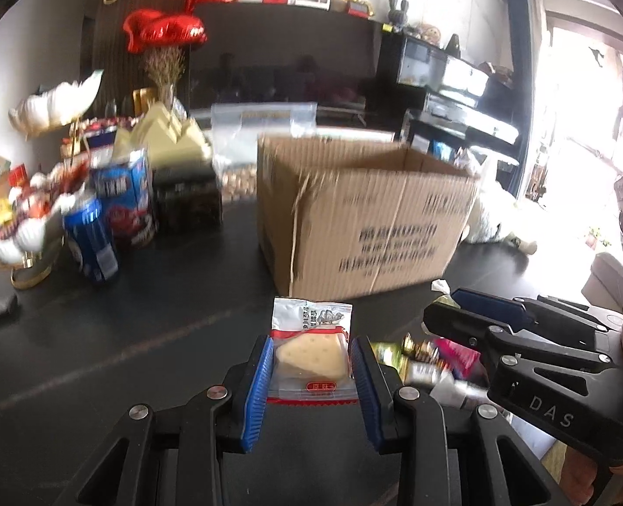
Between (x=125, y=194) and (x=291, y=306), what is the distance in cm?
30.9

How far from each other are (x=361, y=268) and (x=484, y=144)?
2032 millimetres

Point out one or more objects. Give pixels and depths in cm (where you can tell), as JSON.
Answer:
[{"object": "clear cheese-wedge snack packet", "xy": [311, 352]}, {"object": "open cardboard box", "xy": [368, 223], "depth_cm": 24.0}, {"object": "dark box", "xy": [187, 197], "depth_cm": 36.7}, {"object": "white shell-shaped tiered stand", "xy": [53, 105]}, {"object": "blue can", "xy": [91, 245], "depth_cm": 24.7}, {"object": "blue snack tub", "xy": [128, 201], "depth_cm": 30.6}]

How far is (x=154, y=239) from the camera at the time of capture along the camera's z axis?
1.220 feet

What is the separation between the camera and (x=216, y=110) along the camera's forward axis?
1.401 ft

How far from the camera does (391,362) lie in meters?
0.232

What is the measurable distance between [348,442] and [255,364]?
0.149 metres

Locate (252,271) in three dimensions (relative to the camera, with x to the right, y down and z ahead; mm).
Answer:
(-76, 23, 337)

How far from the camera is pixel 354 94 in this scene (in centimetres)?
160.1

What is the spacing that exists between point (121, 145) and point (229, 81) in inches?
50.36

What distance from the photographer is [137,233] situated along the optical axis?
339 millimetres

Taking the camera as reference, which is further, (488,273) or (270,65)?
(270,65)

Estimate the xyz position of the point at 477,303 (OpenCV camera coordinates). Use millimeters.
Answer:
(106, 30, 146)

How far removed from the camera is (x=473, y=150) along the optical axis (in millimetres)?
1499

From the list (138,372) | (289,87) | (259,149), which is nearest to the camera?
(138,372)

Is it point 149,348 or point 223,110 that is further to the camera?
point 223,110

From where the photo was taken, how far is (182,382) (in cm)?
20.5

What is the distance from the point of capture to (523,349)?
0.084m
